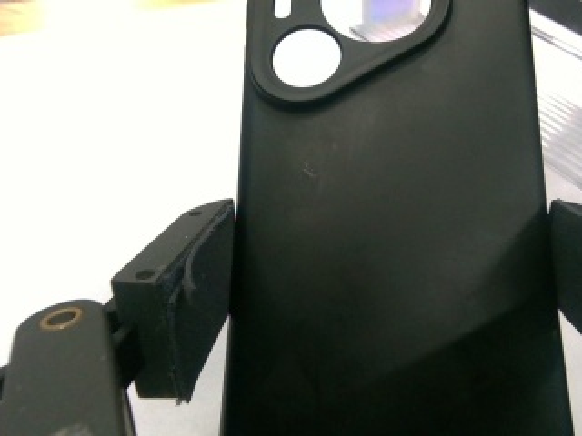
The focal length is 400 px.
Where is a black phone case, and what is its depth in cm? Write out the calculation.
Pixel: (395, 335)
Edges: (239, 218), (546, 218)
Apparent size = 546 - 239 = 307 px
Physical size: about 6.8 cm
Distance from the camera = focal length * physical size / apparent size = 400 * 6.8 / 307 = 8.9 cm
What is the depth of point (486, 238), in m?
0.085
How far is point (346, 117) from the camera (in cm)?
9.2
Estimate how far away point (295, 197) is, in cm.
8.9
